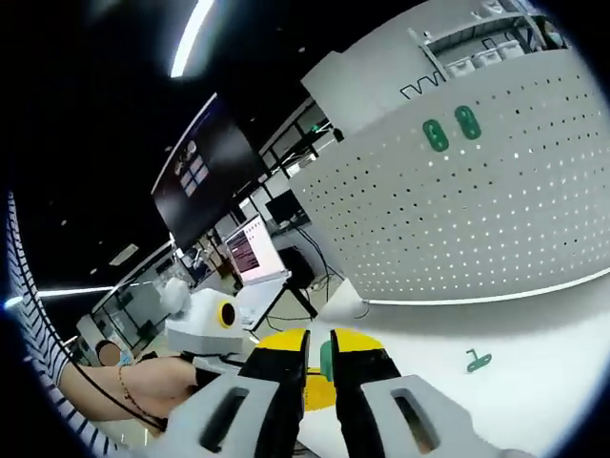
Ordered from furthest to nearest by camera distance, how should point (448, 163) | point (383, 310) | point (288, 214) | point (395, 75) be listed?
point (288, 214)
point (395, 75)
point (383, 310)
point (448, 163)

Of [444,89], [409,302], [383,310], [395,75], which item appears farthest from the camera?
[395,75]

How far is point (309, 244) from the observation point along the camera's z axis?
2697mm

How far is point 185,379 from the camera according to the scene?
0.11 meters

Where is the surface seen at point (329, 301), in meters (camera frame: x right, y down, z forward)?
(0.040, 0.218, 0.630)

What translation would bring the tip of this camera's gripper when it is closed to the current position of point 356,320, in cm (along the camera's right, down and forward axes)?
(9.1, 16.5, 35.4)

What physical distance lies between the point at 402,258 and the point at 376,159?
19.2 cm

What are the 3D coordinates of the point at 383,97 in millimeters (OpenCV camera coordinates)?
(854, -1759, 2057)

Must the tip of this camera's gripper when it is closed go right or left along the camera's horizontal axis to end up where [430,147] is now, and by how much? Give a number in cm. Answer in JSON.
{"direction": "right", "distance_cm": 14.2}

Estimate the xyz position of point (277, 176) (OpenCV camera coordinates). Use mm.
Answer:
(-977, -1460, 4814)

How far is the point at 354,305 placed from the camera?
54.1 centimetres

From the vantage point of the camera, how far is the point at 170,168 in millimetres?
619

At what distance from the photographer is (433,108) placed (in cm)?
18.8

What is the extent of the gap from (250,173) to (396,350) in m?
0.57

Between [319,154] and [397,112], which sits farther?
[319,154]

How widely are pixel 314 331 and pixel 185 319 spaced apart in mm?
452

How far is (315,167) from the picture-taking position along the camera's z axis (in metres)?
0.37

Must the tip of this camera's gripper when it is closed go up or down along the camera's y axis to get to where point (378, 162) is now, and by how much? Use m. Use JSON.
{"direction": "up", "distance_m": 0.167}

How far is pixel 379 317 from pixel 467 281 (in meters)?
0.23

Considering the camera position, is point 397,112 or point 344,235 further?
point 344,235

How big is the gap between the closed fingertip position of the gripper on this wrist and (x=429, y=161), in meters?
0.24

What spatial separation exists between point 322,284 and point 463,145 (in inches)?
98.98

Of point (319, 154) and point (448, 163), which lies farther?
point (319, 154)

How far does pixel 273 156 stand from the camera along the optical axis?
4.54 m

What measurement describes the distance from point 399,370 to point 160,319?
19.976ft

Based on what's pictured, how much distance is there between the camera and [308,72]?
2.28 meters

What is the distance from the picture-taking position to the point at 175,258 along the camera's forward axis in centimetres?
452.9
